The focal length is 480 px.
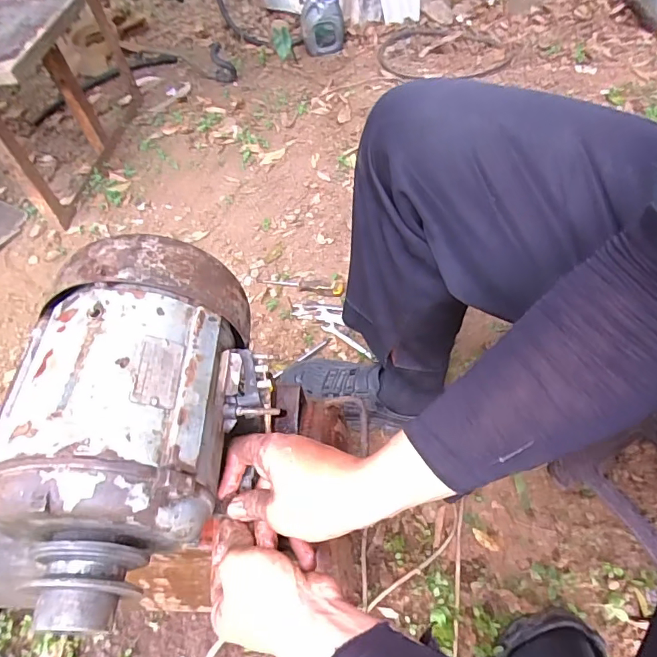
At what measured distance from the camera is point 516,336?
327 millimetres

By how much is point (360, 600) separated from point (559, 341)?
523mm

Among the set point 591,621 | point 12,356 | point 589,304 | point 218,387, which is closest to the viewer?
point 589,304

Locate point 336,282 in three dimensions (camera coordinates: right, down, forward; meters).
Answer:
(0.016, -0.096, 0.981)

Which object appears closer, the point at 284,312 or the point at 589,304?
the point at 589,304

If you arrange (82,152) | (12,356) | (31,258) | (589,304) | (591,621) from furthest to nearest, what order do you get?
(82,152)
(31,258)
(12,356)
(591,621)
(589,304)

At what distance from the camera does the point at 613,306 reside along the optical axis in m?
0.29

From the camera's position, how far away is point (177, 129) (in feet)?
4.24

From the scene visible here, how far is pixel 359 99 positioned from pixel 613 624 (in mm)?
1296

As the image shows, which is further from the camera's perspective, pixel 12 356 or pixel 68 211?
pixel 68 211

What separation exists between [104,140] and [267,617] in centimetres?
124.2

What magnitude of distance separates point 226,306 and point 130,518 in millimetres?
174

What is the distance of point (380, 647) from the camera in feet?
0.93

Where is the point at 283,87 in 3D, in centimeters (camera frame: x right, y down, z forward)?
(-13.3, -70.6, 140.0)

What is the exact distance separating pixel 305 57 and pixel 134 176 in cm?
67.7

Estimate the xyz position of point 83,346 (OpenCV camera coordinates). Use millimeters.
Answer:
(-168, 12, 328)

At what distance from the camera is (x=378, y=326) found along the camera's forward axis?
25.87 inches

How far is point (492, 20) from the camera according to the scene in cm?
141.7

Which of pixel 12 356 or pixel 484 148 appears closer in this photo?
pixel 484 148

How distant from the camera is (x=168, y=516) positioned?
0.31 meters

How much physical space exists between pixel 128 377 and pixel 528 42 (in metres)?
1.49

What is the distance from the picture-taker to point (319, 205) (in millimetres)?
1131

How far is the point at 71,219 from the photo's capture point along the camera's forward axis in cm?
111.8
